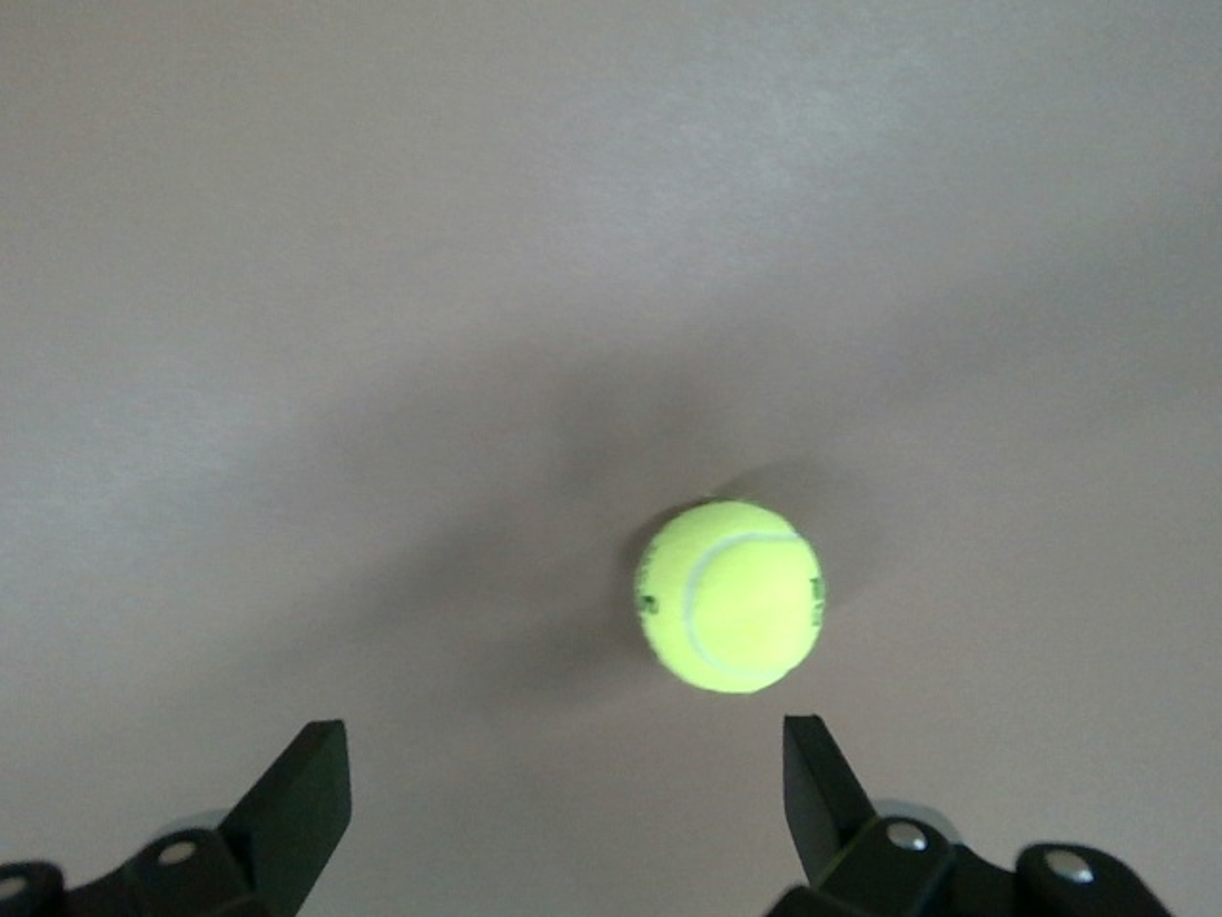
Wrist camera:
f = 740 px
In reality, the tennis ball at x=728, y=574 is seven centimetres wide.
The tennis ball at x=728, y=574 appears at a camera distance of twenty-five centimetres.
